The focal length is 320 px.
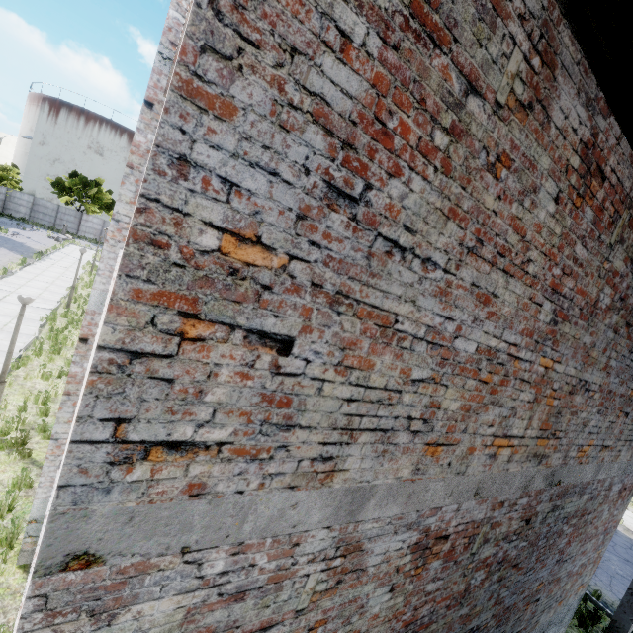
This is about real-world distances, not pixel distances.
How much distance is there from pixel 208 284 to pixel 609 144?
335 centimetres

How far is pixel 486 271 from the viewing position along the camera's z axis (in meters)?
2.21

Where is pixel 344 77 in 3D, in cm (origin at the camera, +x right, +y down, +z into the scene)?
(12, -102, 135)

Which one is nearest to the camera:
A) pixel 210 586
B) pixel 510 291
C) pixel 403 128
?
pixel 403 128

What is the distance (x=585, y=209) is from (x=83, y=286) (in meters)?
26.3

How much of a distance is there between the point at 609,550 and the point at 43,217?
219ft

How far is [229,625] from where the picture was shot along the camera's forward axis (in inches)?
74.9

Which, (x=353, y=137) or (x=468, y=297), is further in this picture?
(x=468, y=297)

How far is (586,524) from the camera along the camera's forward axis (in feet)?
18.6

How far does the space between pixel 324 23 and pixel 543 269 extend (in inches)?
93.9

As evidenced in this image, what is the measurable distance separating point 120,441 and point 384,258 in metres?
1.50

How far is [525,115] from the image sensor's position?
1979mm

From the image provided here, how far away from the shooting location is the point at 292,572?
6.73 feet

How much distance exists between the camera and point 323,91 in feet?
4.35

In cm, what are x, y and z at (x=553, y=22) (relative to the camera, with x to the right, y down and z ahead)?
(141, -175, 188)

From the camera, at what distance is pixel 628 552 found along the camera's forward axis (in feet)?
41.0

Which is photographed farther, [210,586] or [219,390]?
[210,586]

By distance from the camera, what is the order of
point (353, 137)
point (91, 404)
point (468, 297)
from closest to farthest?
point (91, 404) < point (353, 137) < point (468, 297)

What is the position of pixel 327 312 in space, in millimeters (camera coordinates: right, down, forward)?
(59, -23, 1638)

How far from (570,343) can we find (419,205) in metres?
2.66

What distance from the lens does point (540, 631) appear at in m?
6.18

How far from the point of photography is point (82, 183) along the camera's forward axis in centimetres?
4797

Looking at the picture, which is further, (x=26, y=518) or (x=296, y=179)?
(x=26, y=518)
